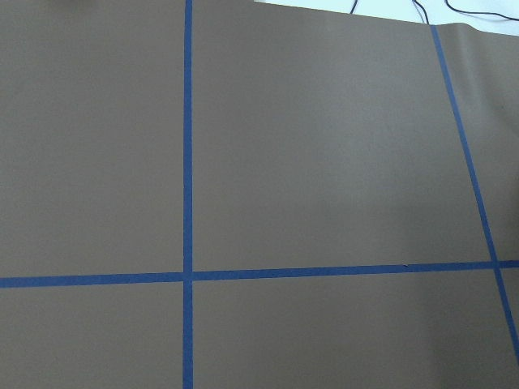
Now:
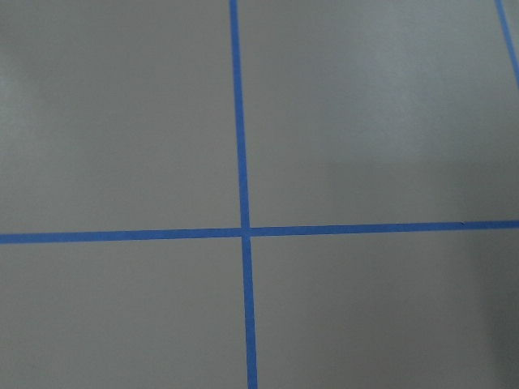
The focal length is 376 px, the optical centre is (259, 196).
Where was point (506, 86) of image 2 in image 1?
[447, 133]
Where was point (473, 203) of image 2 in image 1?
[417, 246]
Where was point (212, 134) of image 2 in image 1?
[158, 177]
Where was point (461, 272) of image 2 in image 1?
[406, 316]
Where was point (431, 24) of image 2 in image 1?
[376, 75]
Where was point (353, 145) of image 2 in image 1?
[299, 189]
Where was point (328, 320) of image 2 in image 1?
[271, 368]
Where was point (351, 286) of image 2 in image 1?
[295, 331]
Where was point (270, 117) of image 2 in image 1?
[218, 160]
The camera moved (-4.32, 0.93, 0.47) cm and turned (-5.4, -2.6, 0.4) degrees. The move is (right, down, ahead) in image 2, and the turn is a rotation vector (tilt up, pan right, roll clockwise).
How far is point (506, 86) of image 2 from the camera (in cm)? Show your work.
Same point in image 1: (447, 133)
Lens distortion: small
Corrected for the turn = (447, 133) rotated by (5.4, 2.6, -0.4) degrees = (473, 92)
Disparity in x = 473 - 506 = -33 px
Pixels from centre = 473 - 259 = 214 px
Depth = (focal length * move right - pixels from centre * move ahead) / disparity = (376 * (-4.32) - 214 * 0.47) / (-33) = (-1624.32 - 100.58) / (-33) = -1724.9 / (-33) = 52.3 cm
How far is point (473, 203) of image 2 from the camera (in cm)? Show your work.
Same point in image 1: (417, 246)
Lens distortion: small
Corrected for the turn = (417, 246) rotated by (5.4, 2.6, -0.4) degrees = (436, 210)
Disparity in x = 436 - 473 = -37 px
Pixels from centre = 436 - 259 = 177 px
Depth = (focal length * move right - pixels from centre * move ahead) / disparity = (376 * (-4.32) - 177 * 0.47) / (-37) = (-1624.32 - 83.19) / (-37) = -1707.51 / (-37) = 46.1 cm
